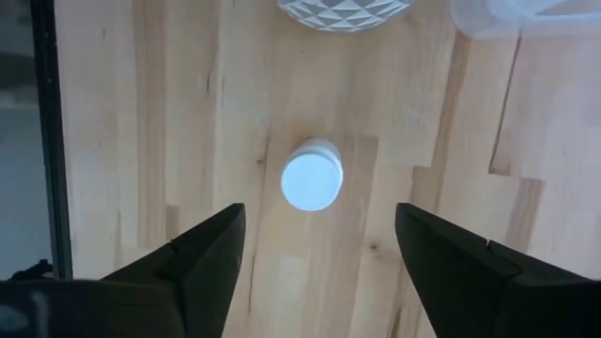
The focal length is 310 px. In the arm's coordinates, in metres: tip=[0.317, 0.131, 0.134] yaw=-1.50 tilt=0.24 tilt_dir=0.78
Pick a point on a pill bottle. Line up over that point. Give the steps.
Pill bottle: pixel (312, 176)
Where the gripper would land: (337, 177)
Offset right in the picture: about -0.015 m
Offset up in the picture: about 0.000 m
Picture right, in the arm's axes = (cos(yaw), sin(yaw)) = (cos(-1.50), sin(-1.50)) = (0.071, -0.997)
Picture up, in the arm's axes = (-sin(yaw), cos(yaw)) = (0.997, 0.071)
Move = offset right * picture right + offset up * picture up = -0.015 * (0.071, -0.997) + 0.000 * (0.997, 0.071) = (-0.001, 0.015) m
Goal = tip + move = (0.317, 0.131) + (-0.001, 0.015) = (0.316, 0.146) m
Distance to move = sqrt((-0.001)^2 + 0.015^2) = 0.015 m
Lined up before the move (within 0.02 m)? 0.015 < 0.02, so yes
